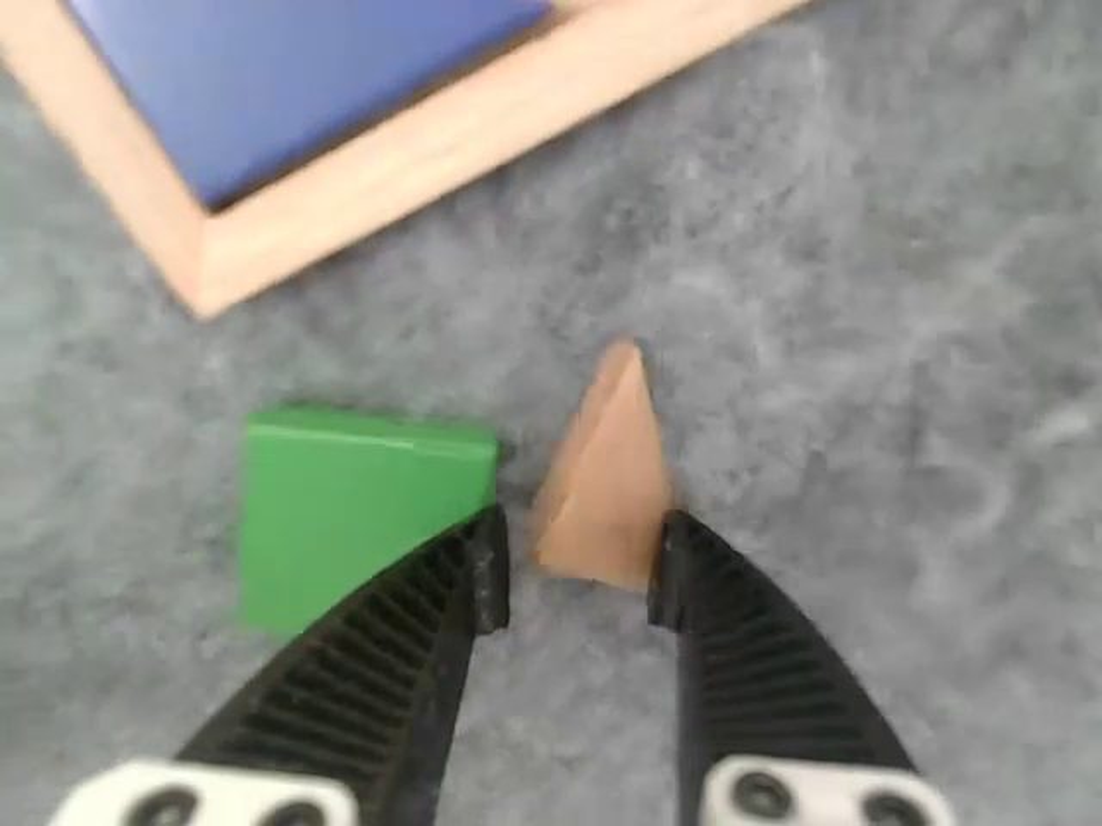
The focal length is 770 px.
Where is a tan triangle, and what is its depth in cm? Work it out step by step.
Location: (603, 474)
Edge pixels: (558, 447), (671, 483)
Span in the image = √((671 - 558)² + (483 - 447)²) = 119 px
Physical span ≈ 2.0 cm
Distance = focal length × physical span / span in the image = 770 × 2.0 / 119 = 12.9 cm
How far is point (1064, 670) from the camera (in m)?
0.152
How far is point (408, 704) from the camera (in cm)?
9.0
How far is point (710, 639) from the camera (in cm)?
9.9
